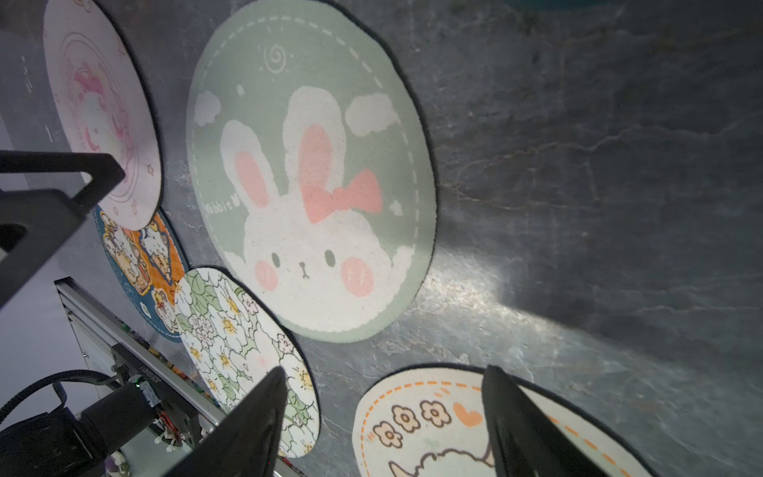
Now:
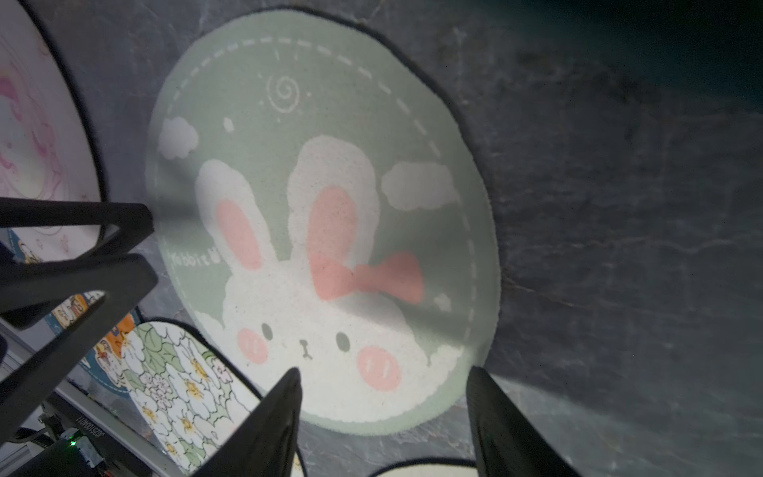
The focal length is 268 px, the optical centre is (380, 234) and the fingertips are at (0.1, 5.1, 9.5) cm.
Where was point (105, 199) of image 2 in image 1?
[163, 167]
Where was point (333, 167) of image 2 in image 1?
[312, 110]
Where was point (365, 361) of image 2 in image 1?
[346, 272]
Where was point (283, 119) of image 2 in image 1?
[276, 78]
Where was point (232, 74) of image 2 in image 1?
[240, 50]
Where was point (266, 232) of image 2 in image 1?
[270, 173]
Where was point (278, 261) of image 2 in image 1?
[280, 196]
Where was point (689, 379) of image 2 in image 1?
[603, 262]
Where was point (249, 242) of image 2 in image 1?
[259, 184]
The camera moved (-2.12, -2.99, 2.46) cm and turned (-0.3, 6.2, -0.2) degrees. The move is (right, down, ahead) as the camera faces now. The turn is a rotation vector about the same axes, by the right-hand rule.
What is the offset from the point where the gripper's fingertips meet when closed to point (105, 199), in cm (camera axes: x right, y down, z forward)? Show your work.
Same point in image 1: (163, 167)
Lens distortion: small
With the camera's turn undone = (163, 167) rotated by (0.3, -6.2, 0.2) degrees = (110, 158)
Parallax in y = 158 - 199 = -41 px
Pixels from centre = 158 - 234 = -76 px
Depth = (focal length * move down - pixels from centre * move ahead) / parallax = (268 * (-2.99) - (-76) * 2.46) / (-41) = (-801.32 - (-186.96)) / (-41) = -614.36 / (-41) = 15.0 cm
Right of the camera ≈ -15.5 cm
Down from the camera ≈ -1.8 cm
From the fingertips = (right, down, depth) - fingertips = (-15.5, -1.8, 15.0) - (0.1, 5.1, 9.5) = (-15.6, -6.9, 5.5) cm
Would closing now pinch that exact spot? no
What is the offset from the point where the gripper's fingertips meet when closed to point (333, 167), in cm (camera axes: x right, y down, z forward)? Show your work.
Same point in image 1: (312, 110)
Lens distortion: small, but non-square pixels can throw off triangulation
Estimated depth ≈ 9.7 cm
Right of the camera = (x - centre x) * depth / focal length = (333 - 380) * 9.7 / 268 = -1.7 cm
Down from the camera = (y - centre y) * depth / focal length = (167 - 234) * 9.7 / 268 = -2.4 cm
From the fingertips = (right, down, depth) - fingertips = (-1.7, -2.4, 9.7) - (0.1, 5.1, 9.5) = (-1.8, -7.5, 0.2) cm
Would closing now pinch that exact spot? no
